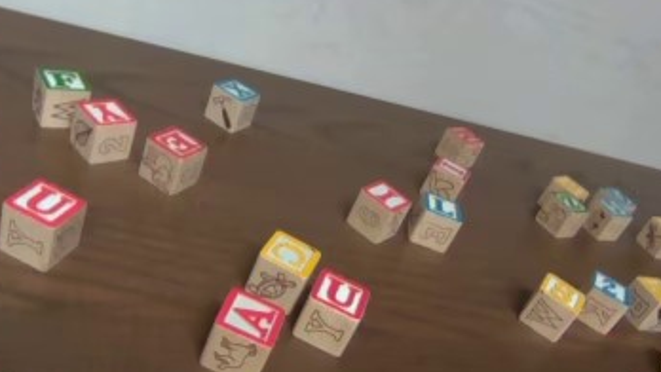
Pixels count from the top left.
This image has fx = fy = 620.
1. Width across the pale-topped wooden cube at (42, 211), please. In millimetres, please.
42
